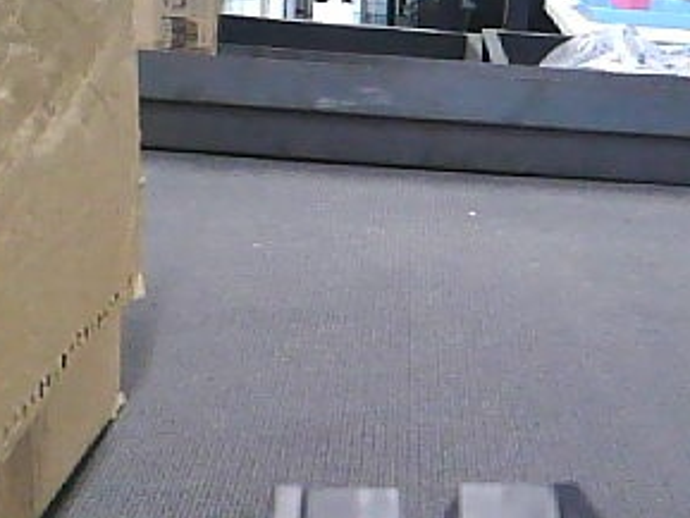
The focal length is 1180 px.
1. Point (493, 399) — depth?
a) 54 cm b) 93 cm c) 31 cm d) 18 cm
a
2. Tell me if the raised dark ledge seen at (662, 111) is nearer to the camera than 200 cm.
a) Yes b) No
a
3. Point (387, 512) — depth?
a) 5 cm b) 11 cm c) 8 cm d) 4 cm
b
